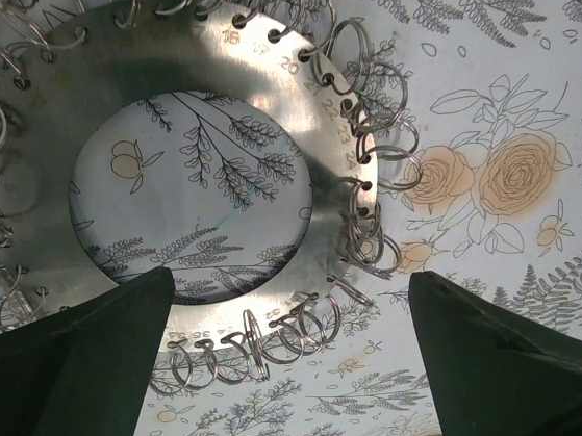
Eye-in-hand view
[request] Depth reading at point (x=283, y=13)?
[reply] The picture puts point (x=283, y=13) at a depth of 129 mm.
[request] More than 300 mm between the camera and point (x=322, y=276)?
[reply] No
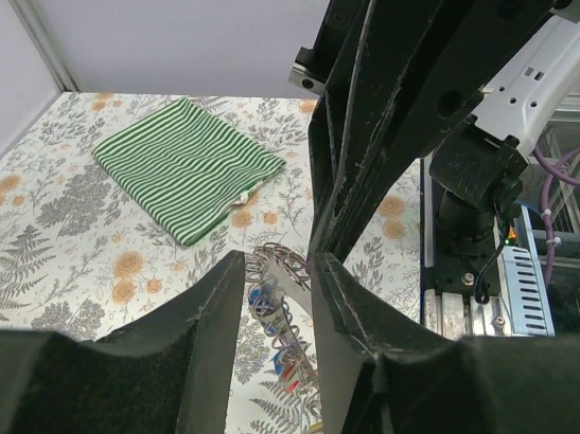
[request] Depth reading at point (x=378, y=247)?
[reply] The picture puts point (x=378, y=247) at a depth of 519 mm.
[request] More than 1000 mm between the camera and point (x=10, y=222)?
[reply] No
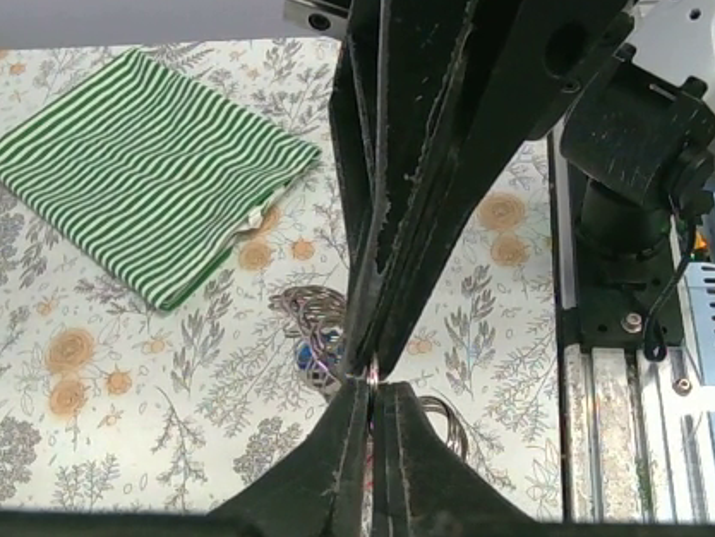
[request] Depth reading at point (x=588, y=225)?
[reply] The picture puts point (x=588, y=225) at a depth of 482 mm.
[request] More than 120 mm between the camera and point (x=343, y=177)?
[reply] Yes
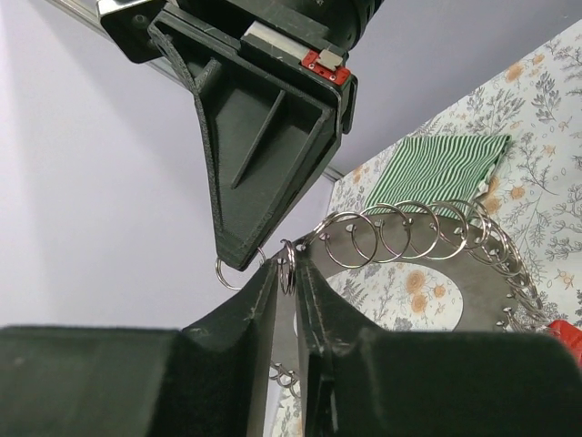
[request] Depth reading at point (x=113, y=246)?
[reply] The picture puts point (x=113, y=246) at a depth of 692 mm.
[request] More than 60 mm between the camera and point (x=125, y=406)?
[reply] No
